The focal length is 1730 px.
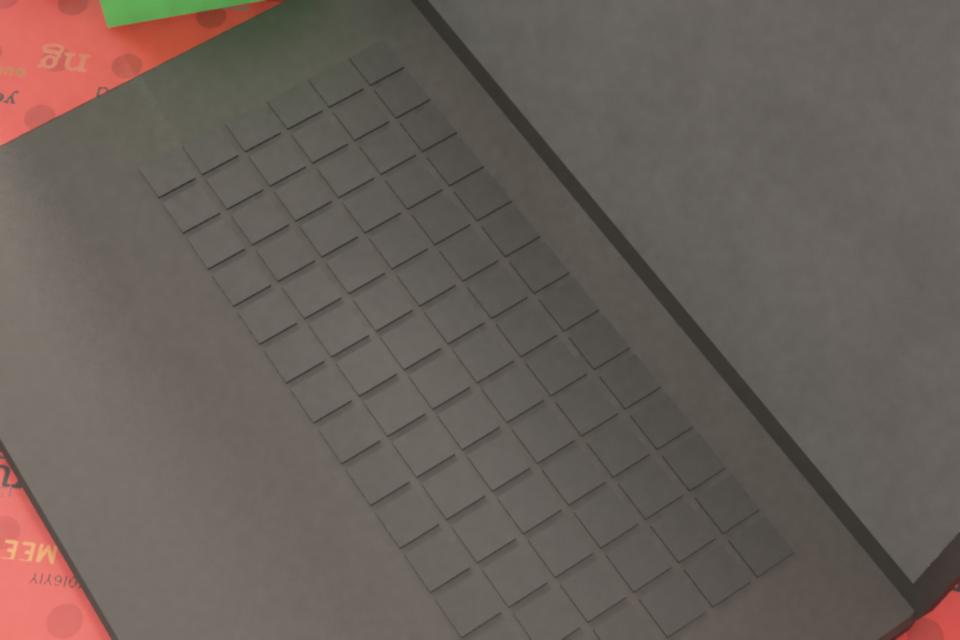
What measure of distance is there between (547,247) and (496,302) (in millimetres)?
30

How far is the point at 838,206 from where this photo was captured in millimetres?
547

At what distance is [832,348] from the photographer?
22.47 inches

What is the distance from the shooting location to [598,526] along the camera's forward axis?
1.952ft

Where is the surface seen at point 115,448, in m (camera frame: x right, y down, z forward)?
(-0.128, 0.045, 0.610)

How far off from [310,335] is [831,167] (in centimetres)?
20.1

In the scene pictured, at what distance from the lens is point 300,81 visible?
2.254 feet

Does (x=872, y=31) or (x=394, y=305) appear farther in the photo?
(x=394, y=305)

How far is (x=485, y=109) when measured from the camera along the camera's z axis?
2.233ft

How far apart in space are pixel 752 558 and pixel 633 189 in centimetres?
13.9

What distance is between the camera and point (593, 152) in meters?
0.640

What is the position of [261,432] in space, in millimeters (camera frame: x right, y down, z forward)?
(-77, 40, 613)

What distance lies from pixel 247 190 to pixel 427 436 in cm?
12.5

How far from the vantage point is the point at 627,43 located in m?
0.604

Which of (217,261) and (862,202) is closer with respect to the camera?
(862,202)

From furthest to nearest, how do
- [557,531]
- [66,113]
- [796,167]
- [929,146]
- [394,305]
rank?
1. [66,113]
2. [394,305]
3. [557,531]
4. [796,167]
5. [929,146]

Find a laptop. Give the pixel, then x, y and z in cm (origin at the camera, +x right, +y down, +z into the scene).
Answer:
[500,324], at (0.7, 0.2, 63.3)

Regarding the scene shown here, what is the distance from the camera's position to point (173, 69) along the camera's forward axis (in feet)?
2.264
